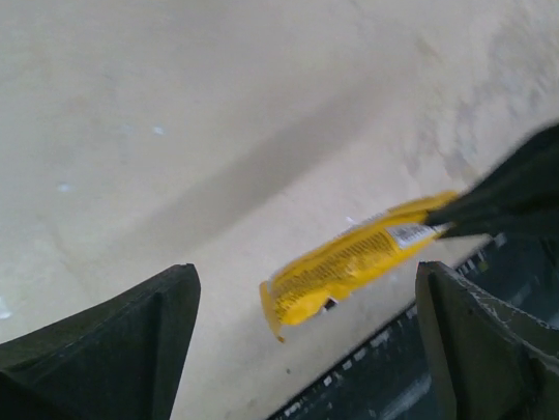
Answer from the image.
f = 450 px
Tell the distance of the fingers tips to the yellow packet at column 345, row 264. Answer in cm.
Something like 7 cm.
